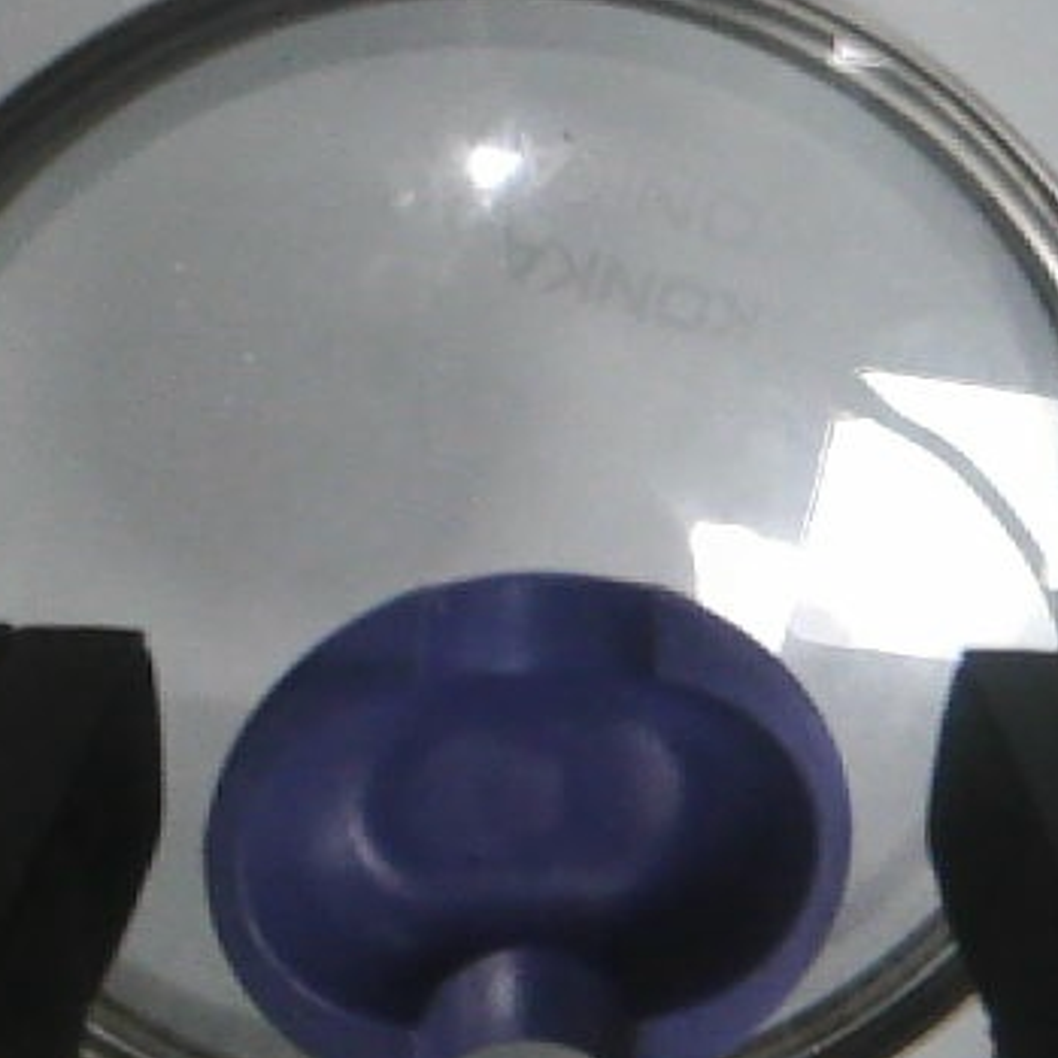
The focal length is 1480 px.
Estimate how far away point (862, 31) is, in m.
0.173
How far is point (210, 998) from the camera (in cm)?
21.0
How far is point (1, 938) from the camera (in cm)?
7.7
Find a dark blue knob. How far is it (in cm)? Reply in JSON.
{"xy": [535, 807], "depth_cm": 13.8}
